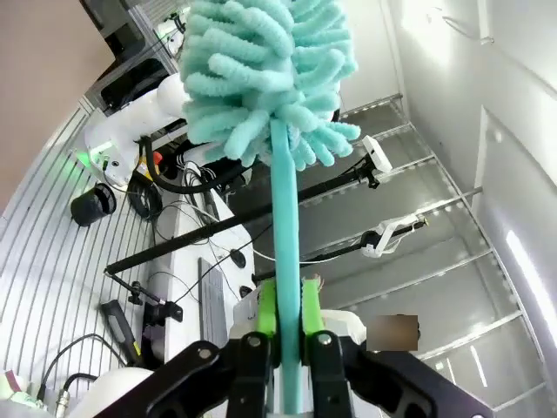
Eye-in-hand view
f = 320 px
The duster at pixel x=265, y=77 sits 0.4 feet from the camera.
The point at x=312, y=239 sits 10.2 feet from the camera.
The point at x=337, y=232 sits 9.9 feet from the camera.
The point at x=395, y=125 sits 12.1 feet from the camera.
The point at x=394, y=342 sits 4.4 feet from the camera.
The point at x=409, y=77 sits 11.2 feet from the camera.
The camera's distance to the point at x=242, y=221 comes out to 1.8 feet.
distance from the point at x=337, y=232 to the duster at pixel x=265, y=77 is roughly 9.8 feet
